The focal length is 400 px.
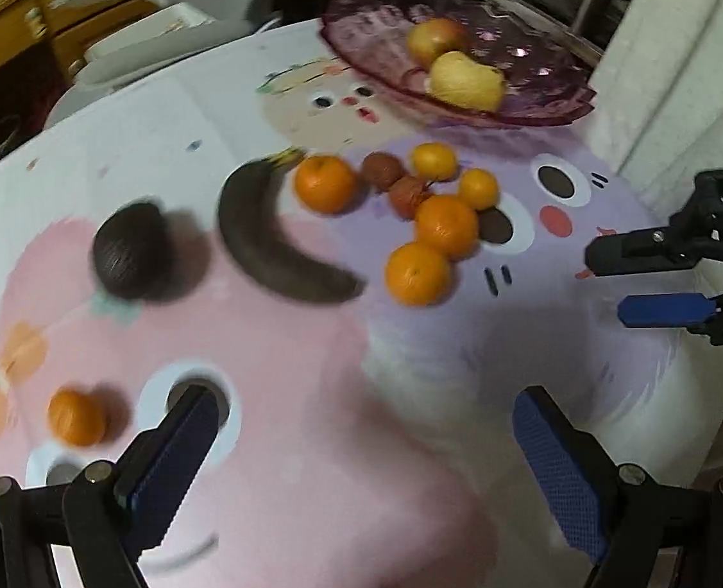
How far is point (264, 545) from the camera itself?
0.612ft

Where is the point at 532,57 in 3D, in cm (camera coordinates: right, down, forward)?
(19.8, -27.2, 36.6)

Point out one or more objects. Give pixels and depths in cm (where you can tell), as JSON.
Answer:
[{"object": "lone orange", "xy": [76, 416], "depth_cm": 17.7}, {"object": "yellow pear", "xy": [467, 81], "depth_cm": 30.2}, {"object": "apple", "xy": [438, 39], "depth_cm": 33.7}, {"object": "blackened banana", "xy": [268, 240], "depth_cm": 24.9}, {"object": "dark avocado", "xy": [131, 250], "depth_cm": 20.6}, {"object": "pink glass fruit plate", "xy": [544, 102]}]

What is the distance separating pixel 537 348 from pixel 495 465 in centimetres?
8.7

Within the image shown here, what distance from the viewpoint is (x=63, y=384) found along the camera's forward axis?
0.21 metres

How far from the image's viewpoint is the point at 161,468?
0.256 feet

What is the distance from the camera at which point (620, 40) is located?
25.9cm

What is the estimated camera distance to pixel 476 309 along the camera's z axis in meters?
0.27

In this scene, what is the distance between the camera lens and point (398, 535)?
19.6 centimetres

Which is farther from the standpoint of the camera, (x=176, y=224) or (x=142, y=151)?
(x=142, y=151)

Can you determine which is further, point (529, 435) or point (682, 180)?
point (682, 180)

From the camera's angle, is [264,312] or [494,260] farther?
[494,260]

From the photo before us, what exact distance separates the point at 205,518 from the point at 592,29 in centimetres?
66.8

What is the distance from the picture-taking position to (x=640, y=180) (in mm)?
344

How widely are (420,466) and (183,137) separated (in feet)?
1.08

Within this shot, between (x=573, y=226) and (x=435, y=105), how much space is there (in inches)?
6.42

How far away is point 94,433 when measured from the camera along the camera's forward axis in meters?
0.18

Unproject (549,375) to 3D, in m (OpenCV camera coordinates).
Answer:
(0.129, 0.057, 0.247)
